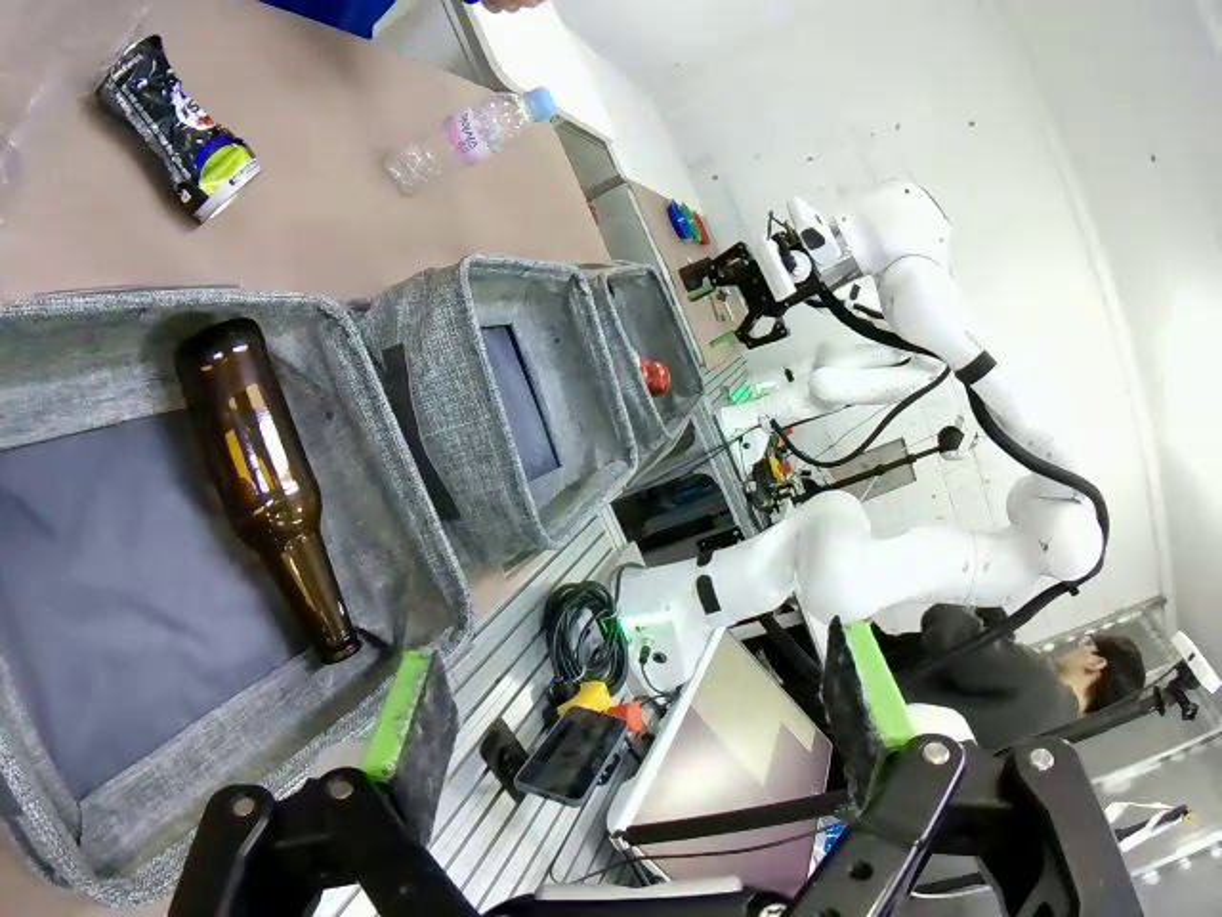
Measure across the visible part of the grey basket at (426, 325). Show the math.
Actual span ≈ 21.7 cm
Edges: (458, 266), (568, 537)
Span in the image = sqrt((568 - 458)^2 + (537 - 266)^2) = 292 px
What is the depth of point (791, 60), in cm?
290.4
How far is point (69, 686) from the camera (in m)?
0.23
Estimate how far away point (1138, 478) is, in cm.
286.9
